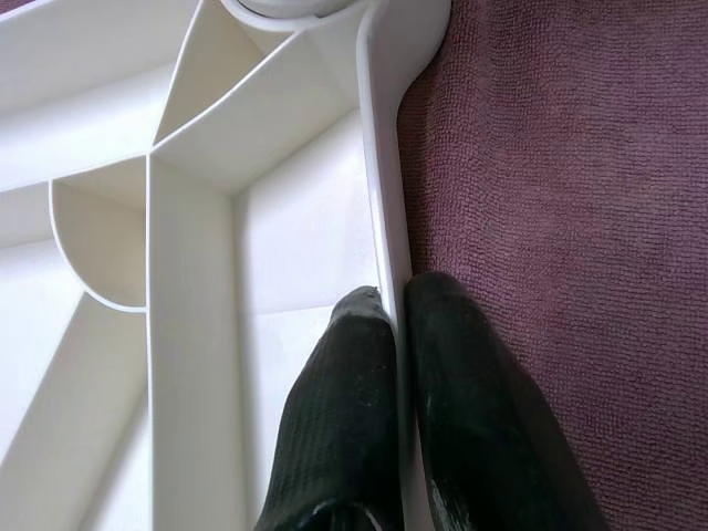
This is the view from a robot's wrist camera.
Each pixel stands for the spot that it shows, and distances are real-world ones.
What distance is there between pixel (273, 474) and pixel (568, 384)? 6.5 cm
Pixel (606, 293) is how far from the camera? 9.4 cm
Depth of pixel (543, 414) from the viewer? 6.1 cm
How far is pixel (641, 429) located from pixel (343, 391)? 6.4 cm
